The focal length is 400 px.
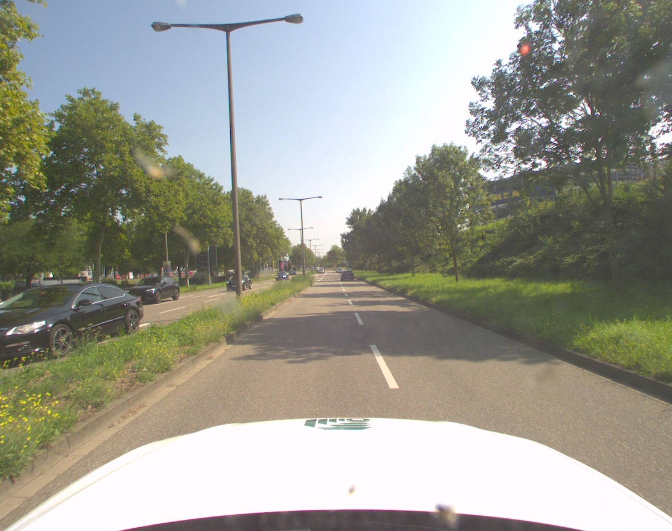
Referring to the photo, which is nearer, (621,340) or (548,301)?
(621,340)

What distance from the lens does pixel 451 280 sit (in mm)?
28859

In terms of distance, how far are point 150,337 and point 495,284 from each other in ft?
56.3

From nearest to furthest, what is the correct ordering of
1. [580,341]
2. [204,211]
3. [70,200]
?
[580,341] < [70,200] < [204,211]

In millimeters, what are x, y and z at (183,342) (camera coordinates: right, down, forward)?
(-2807, 1397, 7322)

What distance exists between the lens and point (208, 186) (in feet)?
139

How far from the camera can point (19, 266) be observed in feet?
124

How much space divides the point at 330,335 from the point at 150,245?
3573 centimetres

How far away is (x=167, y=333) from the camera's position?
25.3ft

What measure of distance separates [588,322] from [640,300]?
4166 millimetres

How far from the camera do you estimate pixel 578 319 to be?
8.03 meters

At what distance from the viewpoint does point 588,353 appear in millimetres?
6175

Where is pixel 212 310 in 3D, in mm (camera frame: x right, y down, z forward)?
(-3453, 1251, 11119)

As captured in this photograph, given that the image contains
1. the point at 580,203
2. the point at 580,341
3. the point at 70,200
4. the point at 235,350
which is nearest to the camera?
the point at 580,341

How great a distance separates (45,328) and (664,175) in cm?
1969

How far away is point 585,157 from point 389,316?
7.02m

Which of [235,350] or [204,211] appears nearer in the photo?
[235,350]

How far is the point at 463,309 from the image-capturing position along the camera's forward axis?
12249mm

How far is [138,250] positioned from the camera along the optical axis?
4128 centimetres

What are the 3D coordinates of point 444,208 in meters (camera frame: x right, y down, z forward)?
(6.89, -3.56, 25.63)

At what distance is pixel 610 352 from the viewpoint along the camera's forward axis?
5816 millimetres

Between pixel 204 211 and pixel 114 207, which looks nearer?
pixel 114 207

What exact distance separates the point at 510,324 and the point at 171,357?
7.13 m
